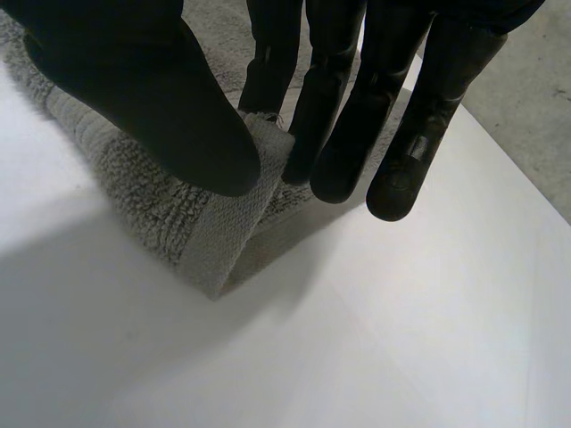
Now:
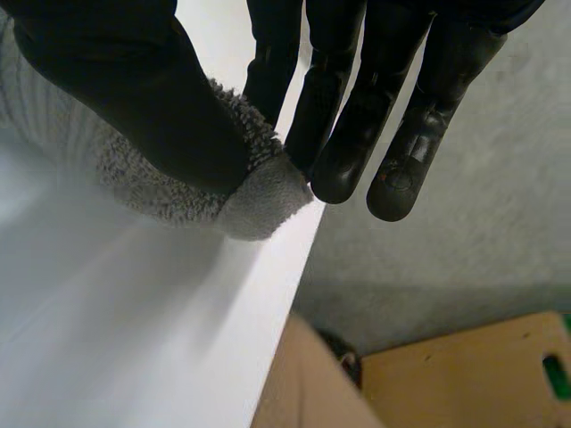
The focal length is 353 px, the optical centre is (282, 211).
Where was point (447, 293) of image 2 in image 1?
out of view
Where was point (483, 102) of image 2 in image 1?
out of view
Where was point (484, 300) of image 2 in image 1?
out of view
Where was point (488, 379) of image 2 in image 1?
out of view
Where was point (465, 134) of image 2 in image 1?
out of view
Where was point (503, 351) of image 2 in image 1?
out of view
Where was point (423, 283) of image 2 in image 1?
out of view
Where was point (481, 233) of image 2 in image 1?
out of view
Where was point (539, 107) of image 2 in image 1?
out of view
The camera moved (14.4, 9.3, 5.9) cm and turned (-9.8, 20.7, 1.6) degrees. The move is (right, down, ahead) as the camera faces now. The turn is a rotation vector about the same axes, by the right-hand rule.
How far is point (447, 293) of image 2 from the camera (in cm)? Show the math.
Match in image 1: out of view, so can't triangulate
Depth ~ 80.1 cm
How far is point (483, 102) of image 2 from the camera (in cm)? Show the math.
Match in image 1: out of view, so can't triangulate
Depth ~ 57.3 cm
